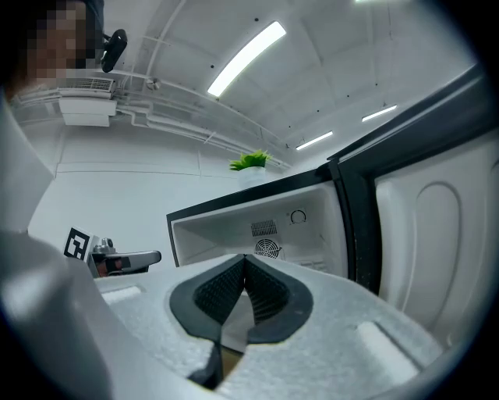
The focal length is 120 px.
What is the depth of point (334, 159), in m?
0.105
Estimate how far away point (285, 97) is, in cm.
221.5
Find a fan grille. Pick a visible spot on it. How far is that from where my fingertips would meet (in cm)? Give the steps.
Where the fingertips would meet: at (242, 253), depth ≈ 10.7 cm
Fan grille: at (267, 248), depth ≈ 37.6 cm
Forward = object depth − fingertip depth = 37.6 − 10.7 = 26.9 cm
Right of the fingertips ≈ 6.7 cm
Down from the fingertips ≈ 11.4 cm
Total distance = √(forward² + right² + down²) = √(26.9² + 6.7² + 11.4²) = 30.0 cm
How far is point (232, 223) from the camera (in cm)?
43.6
